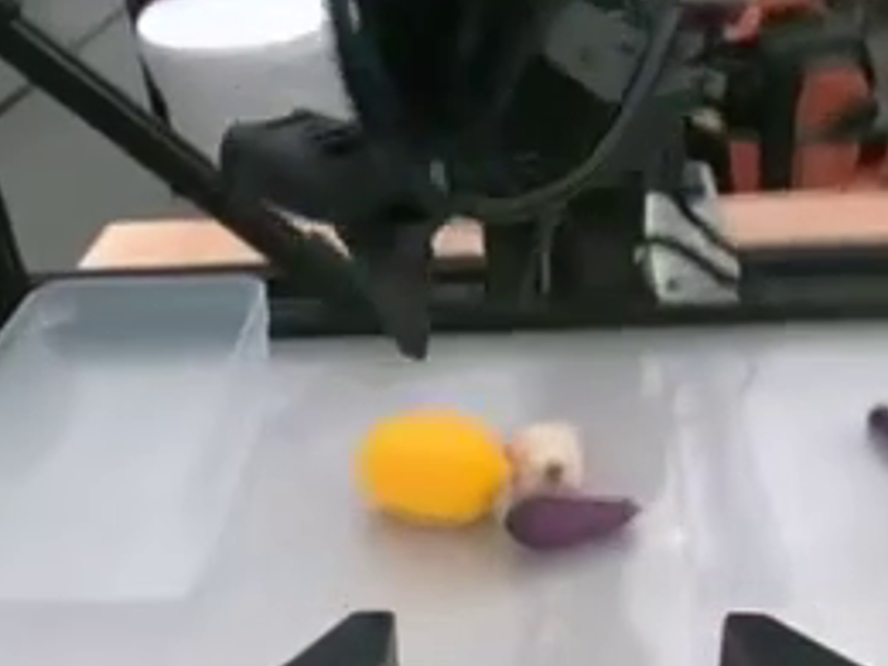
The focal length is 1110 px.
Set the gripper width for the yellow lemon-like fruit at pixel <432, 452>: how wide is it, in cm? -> About 6.7 centimeters.
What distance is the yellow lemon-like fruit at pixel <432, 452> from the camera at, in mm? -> About 496 millimeters.
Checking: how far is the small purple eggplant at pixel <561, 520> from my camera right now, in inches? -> About 19.0 inches.
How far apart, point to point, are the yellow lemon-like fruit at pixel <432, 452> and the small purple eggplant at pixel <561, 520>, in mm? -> About 66 millimeters.
